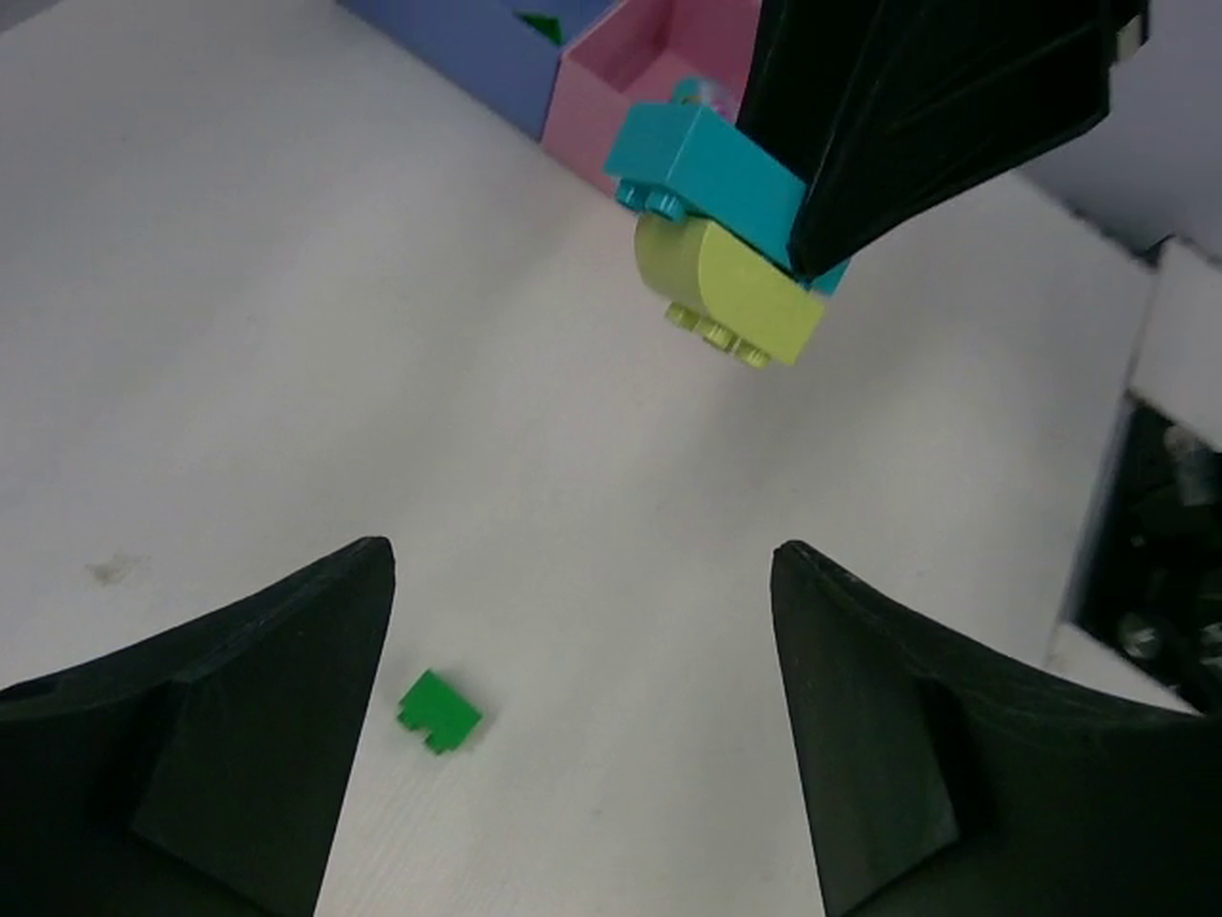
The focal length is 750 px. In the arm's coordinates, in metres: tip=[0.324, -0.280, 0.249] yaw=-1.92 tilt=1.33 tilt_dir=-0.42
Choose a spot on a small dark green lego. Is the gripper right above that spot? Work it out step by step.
Small dark green lego: pixel (434, 707)
Where the gripper would land: (467, 695)
Error right in the image ≈ -0.013 m
Error up in the image ≈ -0.005 m
Image right, in the arm's axes = (cos(yaw), sin(yaw)) = (cos(-1.92), sin(-1.92)) = (-0.342, -0.940)
Image up, in the arm's axes = (-sin(yaw), cos(yaw)) = (0.940, -0.342)
Move = error right × image right + error up × image up = -0.013 × (-0.342, -0.940) + (-0.005) × (0.940, -0.342) = (0.000, 0.014) m
New position = tip + move = (0.324, -0.280) + (0.000, 0.014) = (0.324, -0.266) m
Length of the move = √(0.000² + 0.014²) = 0.014 m
Lined up (within 0.02 m)? 0.014 < 0.02, so yes
